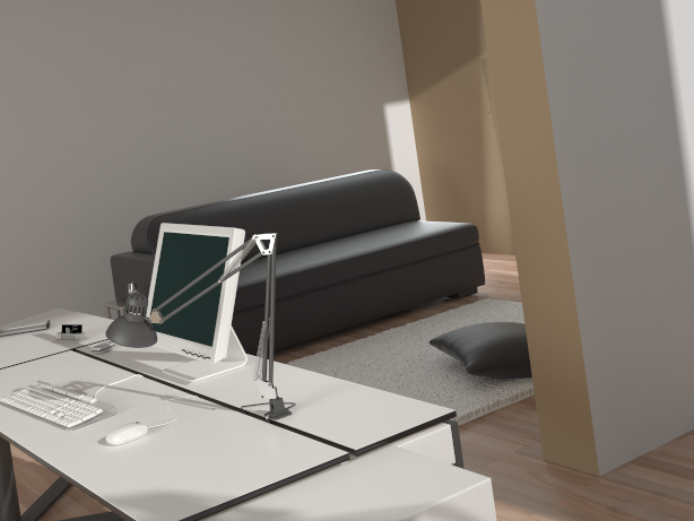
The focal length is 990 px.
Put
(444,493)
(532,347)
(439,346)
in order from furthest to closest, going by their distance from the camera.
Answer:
(439,346) > (532,347) > (444,493)

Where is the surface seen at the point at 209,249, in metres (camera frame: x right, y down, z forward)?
(-0.40, -0.03, 2.92)

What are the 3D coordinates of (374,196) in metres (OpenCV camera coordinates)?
(0.19, -0.45, 6.91)

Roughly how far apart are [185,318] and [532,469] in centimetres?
155

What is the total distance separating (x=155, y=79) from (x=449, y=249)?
238 cm

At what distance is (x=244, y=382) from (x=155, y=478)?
66 cm

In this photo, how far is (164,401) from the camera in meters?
2.77

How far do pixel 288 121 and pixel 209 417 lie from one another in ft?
17.2

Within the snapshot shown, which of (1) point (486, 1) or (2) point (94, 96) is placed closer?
(1) point (486, 1)

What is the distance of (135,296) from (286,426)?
53 cm

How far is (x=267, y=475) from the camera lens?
2.17 m

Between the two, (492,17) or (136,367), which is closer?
(136,367)

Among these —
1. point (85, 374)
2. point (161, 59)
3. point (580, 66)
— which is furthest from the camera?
point (161, 59)

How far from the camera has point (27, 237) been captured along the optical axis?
6420mm

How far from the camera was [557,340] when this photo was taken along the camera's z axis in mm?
3718

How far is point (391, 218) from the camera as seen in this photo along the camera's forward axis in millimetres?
6901

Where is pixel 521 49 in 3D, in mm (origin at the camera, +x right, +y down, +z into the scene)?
(618, -746, 3519)

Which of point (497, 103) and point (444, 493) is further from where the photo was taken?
point (497, 103)

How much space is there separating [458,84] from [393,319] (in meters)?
2.41

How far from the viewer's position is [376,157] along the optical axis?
8172 mm

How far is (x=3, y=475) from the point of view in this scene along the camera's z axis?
12.1 feet

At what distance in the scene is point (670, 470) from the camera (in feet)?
12.1

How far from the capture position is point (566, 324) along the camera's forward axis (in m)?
3.67
